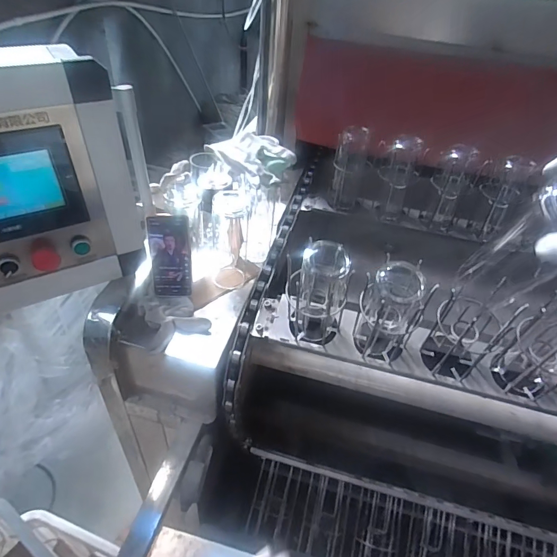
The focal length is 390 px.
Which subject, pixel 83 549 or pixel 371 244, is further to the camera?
pixel 371 244

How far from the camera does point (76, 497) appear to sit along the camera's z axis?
5.319 feet

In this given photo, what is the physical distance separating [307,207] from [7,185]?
63.9cm

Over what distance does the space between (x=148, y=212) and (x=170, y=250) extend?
0.080 m

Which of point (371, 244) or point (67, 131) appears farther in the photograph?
point (371, 244)

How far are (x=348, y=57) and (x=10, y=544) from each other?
123.0 centimetres

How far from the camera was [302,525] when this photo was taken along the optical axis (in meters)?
0.856

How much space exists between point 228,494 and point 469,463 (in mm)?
721

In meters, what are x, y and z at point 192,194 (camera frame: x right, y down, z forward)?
(-0.168, -0.164, 0.768)

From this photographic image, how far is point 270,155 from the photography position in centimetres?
80.9

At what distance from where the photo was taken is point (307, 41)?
3.357ft

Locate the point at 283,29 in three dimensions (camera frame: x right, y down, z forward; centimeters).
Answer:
(1.2, -59.9, 94.9)

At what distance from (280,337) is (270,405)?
0.716 m

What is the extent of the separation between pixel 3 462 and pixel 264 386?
942 millimetres

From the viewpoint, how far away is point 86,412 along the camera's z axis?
5.933ft

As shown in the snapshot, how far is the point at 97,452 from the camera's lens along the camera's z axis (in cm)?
175.1

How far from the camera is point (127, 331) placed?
714 mm

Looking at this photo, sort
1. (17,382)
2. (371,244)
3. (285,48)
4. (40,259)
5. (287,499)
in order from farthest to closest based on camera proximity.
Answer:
(17,382)
(371,244)
(285,48)
(287,499)
(40,259)

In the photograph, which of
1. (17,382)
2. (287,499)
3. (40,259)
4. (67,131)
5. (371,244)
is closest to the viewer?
(67,131)

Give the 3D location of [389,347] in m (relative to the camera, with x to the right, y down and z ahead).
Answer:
(0.184, 0.115, 0.657)

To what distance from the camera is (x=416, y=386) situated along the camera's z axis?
2.579ft

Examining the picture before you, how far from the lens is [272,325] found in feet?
2.296

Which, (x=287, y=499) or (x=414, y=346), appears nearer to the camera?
(x=414, y=346)
